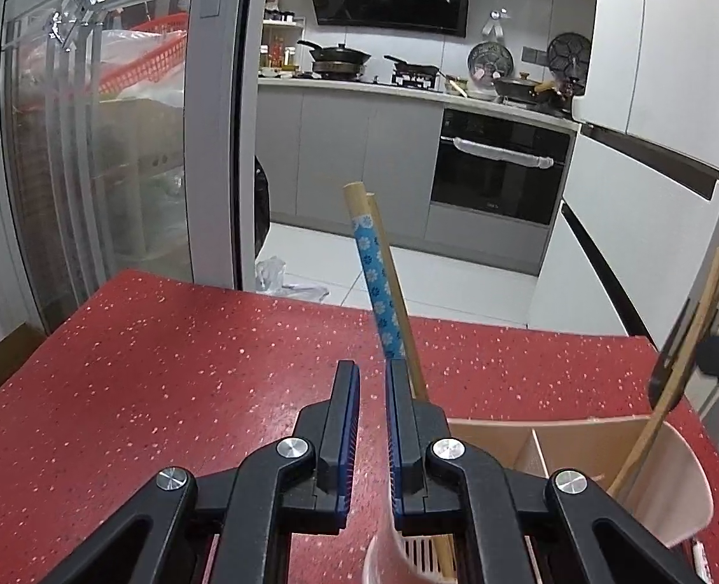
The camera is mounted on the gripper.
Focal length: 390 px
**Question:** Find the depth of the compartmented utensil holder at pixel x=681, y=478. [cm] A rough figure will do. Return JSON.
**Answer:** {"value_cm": 14}

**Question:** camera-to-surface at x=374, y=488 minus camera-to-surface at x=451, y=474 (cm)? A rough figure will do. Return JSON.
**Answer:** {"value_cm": 19}

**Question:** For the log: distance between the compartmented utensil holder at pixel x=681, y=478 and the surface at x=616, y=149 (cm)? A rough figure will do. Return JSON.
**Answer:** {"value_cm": 86}

